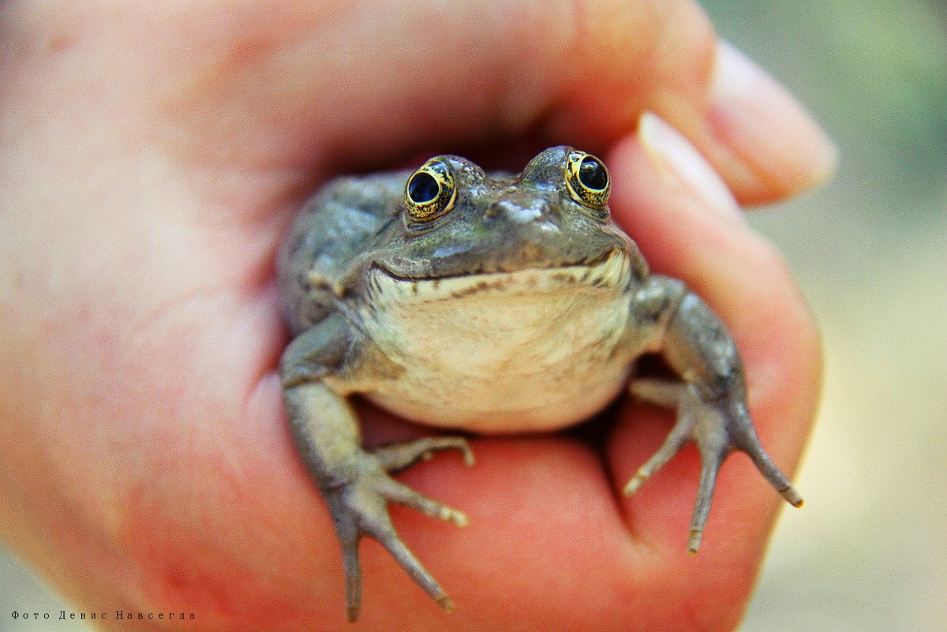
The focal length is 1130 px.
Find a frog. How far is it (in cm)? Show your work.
Location: (488, 335)
Edges: (288, 323), (735, 346)
Size in the image = √((735 - 288)² + (346 - 323)²) = 448 px
True size ≈ 3.9 cm
Depth = focal length · true size / size in the image = 1130 · 3.9 / 448 = 9.8 cm
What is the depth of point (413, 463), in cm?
10.4
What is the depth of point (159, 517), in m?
0.10
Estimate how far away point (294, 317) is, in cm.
11.0
